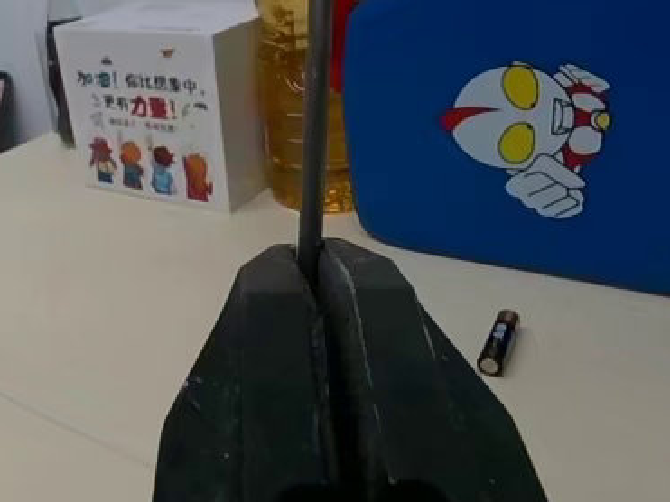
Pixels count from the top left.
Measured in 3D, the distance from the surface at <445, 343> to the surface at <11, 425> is 36 centimeters.
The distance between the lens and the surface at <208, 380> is 7 centimeters.
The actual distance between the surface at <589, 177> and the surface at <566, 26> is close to 9 centimeters.
